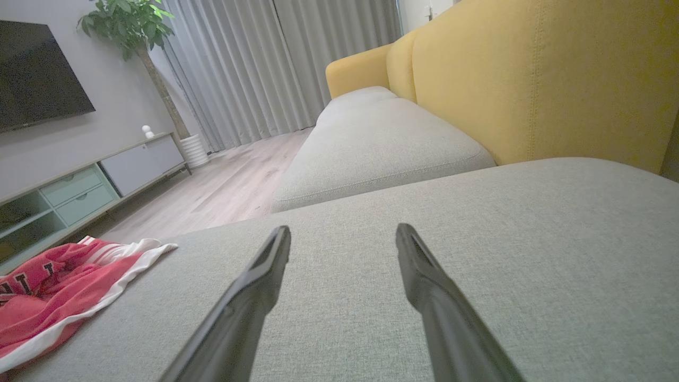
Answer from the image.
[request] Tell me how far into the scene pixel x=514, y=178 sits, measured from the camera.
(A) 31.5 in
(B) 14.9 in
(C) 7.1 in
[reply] B
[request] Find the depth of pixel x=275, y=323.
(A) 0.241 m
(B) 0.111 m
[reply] A
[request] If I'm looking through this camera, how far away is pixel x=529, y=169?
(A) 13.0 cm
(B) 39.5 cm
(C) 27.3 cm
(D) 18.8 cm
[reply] B
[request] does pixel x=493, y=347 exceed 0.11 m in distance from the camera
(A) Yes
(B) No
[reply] B
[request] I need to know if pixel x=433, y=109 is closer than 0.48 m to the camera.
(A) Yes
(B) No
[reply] B
